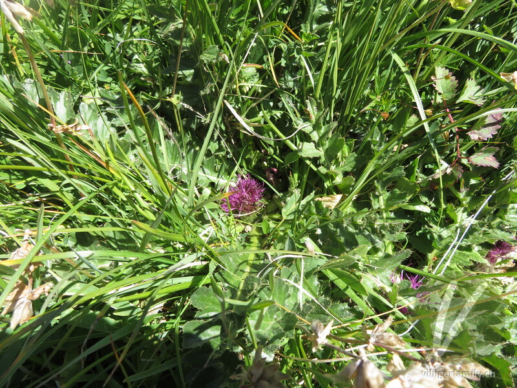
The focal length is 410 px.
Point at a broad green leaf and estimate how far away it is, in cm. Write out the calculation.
Location: (444, 83)
Endpoints: (438, 66), (450, 100)
Size in pixels = √((450 − 438)² + (100 − 66)²) = 36 px
Actual size ≈ 2.0 cm
Distance = focal length × actual size ÷ size in pixels = 410 × 2.0 ÷ 36 = 22.8 cm
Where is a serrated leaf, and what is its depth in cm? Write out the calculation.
Location: (488, 128)
Endpoints: (473, 140), (502, 115)
Size in pixels = √((502 − 473)² + (140 − 115)²) = 38 px
Actual size ≈ 2.1 cm
Distance = focal length × actual size ÷ size in pixels = 410 × 2.1 ÷ 38 = 22.7 cm
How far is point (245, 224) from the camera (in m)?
0.25
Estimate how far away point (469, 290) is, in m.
0.21
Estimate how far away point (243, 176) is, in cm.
26.0
